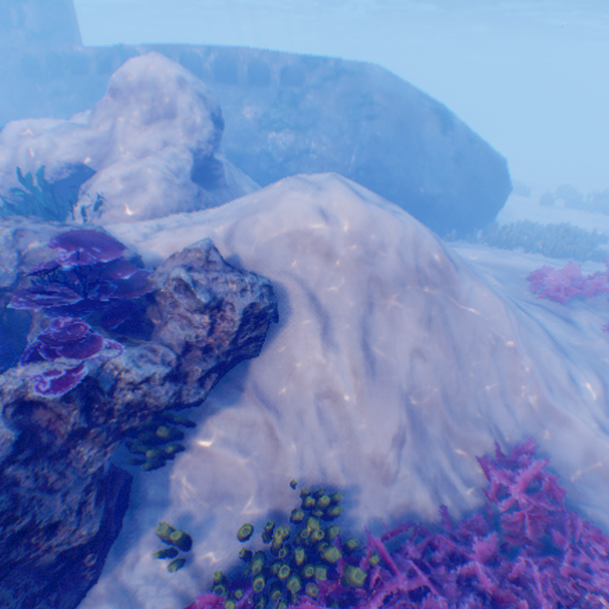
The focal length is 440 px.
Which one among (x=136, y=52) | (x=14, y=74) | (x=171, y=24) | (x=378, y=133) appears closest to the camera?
(x=378, y=133)

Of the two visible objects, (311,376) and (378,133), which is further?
(378,133)

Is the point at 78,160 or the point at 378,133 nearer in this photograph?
the point at 78,160

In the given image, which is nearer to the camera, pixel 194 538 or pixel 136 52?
pixel 194 538

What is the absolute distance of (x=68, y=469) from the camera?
468 cm

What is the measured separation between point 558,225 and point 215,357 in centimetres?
1984

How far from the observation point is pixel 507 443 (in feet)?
23.6

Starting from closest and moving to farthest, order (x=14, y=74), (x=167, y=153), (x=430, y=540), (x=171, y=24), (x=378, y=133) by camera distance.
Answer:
(x=430, y=540) < (x=167, y=153) < (x=378, y=133) < (x=14, y=74) < (x=171, y=24)

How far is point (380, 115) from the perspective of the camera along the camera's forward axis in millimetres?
16384

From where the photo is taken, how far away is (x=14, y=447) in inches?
173

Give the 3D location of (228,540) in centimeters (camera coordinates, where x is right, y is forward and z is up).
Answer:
(-100, 553, -305)

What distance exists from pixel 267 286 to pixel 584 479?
240 inches

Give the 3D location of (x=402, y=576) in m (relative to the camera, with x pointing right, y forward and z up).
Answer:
(1.16, 5.19, -3.24)

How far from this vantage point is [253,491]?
5.92 meters

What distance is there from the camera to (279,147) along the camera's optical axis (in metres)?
16.6

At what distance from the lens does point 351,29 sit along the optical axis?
59.9 metres

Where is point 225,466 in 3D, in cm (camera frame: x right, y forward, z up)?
(-111, 601, -227)

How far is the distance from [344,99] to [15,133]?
11019 mm

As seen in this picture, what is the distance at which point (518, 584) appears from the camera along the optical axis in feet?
17.7

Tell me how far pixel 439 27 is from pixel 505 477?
5894cm

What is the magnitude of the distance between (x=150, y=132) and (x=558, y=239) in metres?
16.2

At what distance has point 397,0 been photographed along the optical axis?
4007 centimetres

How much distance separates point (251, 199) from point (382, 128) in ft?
33.2
